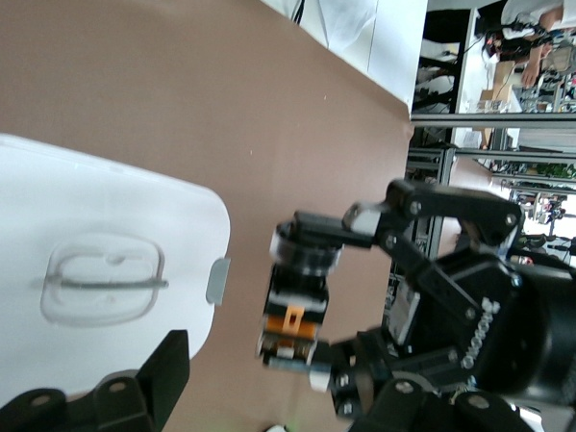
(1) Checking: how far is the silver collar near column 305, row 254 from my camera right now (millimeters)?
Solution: About 185 mm.
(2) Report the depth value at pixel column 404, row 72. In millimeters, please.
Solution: About 1293 mm.
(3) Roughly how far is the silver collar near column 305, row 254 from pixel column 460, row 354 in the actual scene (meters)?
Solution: About 0.091 m.
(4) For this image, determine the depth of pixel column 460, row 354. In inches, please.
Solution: About 7.1 in.
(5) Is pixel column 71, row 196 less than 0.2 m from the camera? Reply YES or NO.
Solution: NO.
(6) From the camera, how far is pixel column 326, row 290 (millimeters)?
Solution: About 196 mm.
